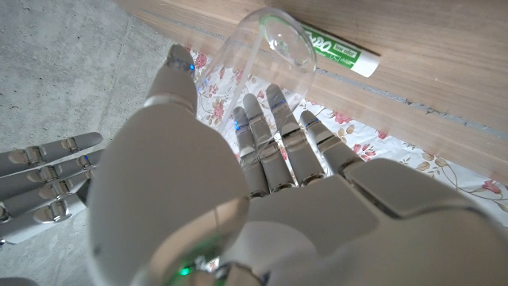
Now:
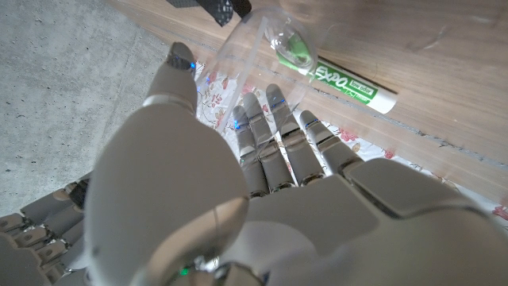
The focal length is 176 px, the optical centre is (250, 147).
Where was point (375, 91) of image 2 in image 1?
[358, 54]
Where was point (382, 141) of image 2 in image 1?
[376, 121]
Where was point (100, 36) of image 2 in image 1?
[91, 24]
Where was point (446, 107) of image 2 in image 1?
[426, 64]
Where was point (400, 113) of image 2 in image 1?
[385, 79]
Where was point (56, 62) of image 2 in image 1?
[47, 51]
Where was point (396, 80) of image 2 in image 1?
[376, 38]
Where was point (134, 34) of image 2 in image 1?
[126, 23]
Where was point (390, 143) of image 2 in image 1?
[383, 121]
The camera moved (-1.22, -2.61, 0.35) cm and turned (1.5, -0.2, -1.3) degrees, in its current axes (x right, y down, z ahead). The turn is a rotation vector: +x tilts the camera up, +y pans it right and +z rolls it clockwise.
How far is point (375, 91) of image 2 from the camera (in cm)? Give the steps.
Same point in image 1: (358, 54)
Lens distortion: small, but non-square pixels can throw off triangulation
Depth ≈ 16.3 cm
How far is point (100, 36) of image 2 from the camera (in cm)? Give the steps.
Same point in image 1: (91, 24)
Lens distortion: small, but non-square pixels can throw off triangulation
Depth ≈ 59.0 cm
